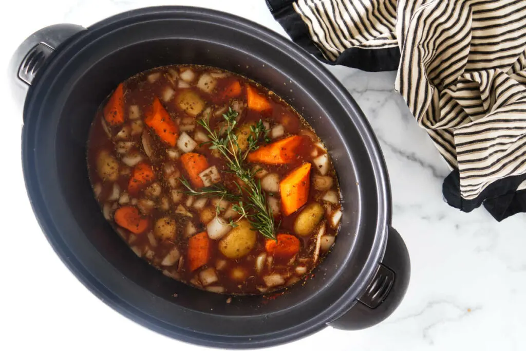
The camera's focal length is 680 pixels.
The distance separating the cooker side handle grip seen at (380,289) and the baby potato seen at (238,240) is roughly 143 mm.
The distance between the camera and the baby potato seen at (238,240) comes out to 627 mm.
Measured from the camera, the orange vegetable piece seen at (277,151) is 631 mm away.
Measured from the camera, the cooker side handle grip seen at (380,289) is 555 mm away.
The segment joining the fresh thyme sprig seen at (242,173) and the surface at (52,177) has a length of 167 mm.
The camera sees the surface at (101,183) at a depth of 642 mm.
